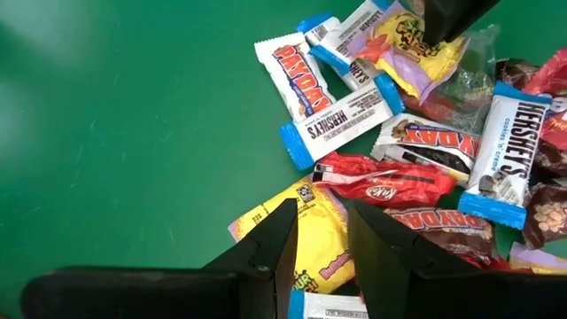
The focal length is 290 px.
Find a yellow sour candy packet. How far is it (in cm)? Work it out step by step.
Location: (420, 65)
Opposite edges: (371, 32), (451, 74)
Size in the image = sqrt((451 - 371)^2 + (74 - 32)^2) = 90 px
Actual size: about 6.4 cm
Distance = focal length * actual size / size in the image = 290 * 6.4 / 90 = 20.6 cm
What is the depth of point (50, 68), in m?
0.260
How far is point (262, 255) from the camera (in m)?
0.064
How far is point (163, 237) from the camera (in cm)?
21.1
